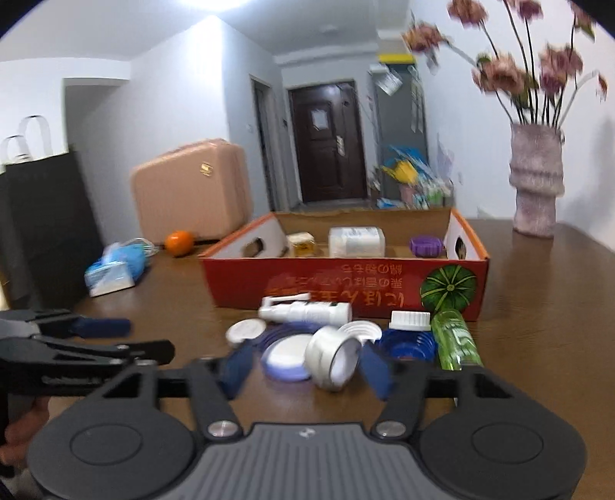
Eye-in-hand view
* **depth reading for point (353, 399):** 0.7 feet
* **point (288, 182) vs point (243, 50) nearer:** point (243, 50)
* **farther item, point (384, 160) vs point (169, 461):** point (384, 160)
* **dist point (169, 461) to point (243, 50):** 12.9 feet
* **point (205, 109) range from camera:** 8.0 feet
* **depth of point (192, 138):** 8.5 feet
